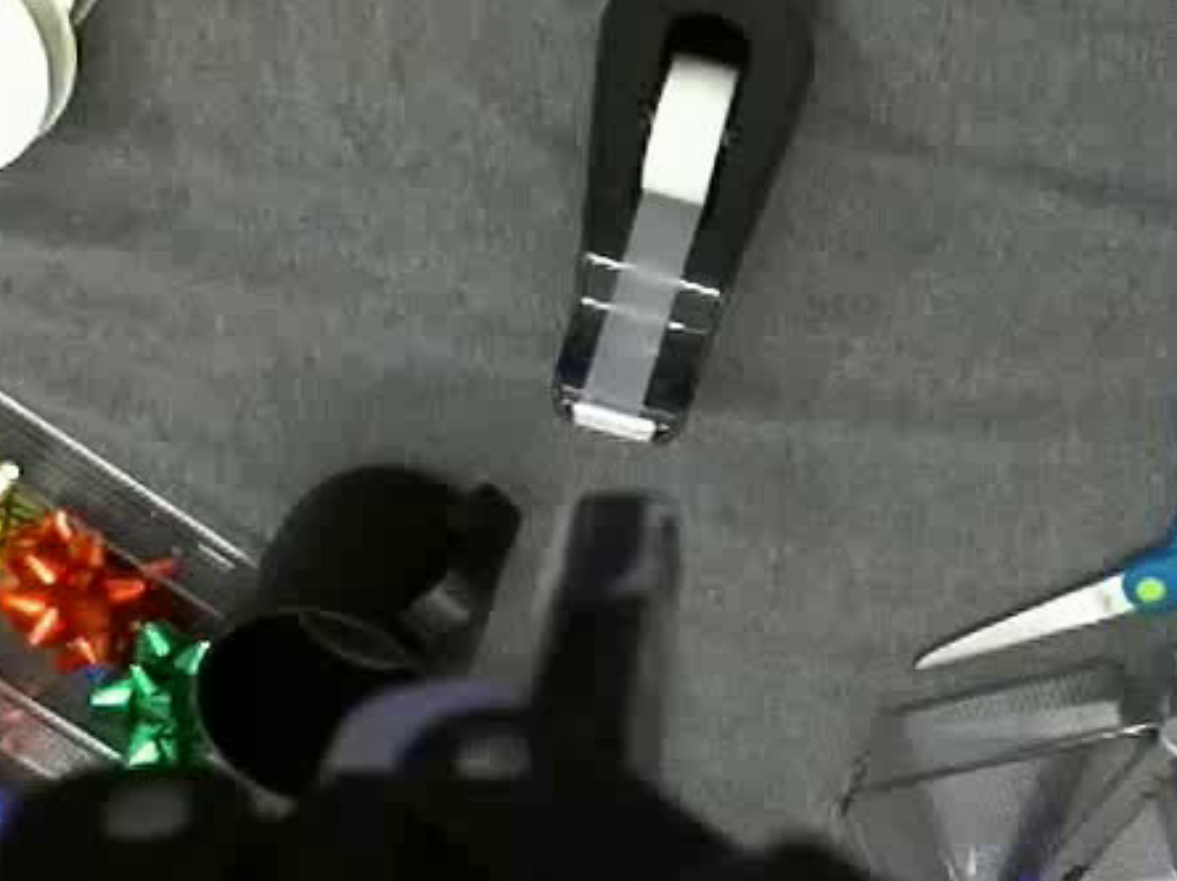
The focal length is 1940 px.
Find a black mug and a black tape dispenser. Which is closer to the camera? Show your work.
Black mug: pixel (384, 559), depth: about 64.9 cm
Black tape dispenser: pixel (702, 75), depth: about 57.6 cm
Depths: 57.6 < 64.9
Answer: black tape dispenser
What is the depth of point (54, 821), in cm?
10.7
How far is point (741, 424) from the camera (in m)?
0.692
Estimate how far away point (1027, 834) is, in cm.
75.7
